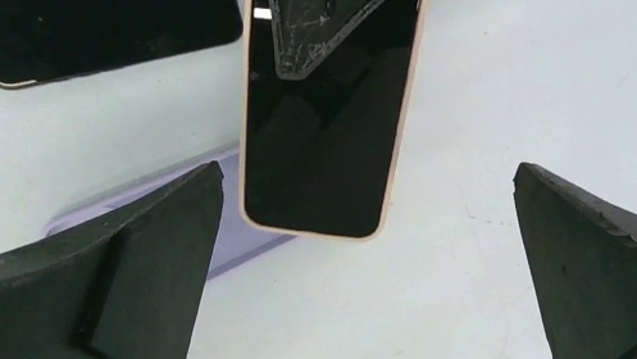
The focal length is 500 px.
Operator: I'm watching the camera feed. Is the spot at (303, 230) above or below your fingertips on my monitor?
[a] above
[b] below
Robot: b
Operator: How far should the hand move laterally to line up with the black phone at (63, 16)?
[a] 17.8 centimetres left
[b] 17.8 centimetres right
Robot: a
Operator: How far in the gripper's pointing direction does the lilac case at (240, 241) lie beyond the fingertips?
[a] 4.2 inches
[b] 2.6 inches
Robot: b
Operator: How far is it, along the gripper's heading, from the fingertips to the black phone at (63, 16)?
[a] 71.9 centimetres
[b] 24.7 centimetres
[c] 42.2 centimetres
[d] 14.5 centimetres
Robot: d
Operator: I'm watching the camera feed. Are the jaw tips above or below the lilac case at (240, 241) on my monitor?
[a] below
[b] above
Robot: b
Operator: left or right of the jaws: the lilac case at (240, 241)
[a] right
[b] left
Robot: b
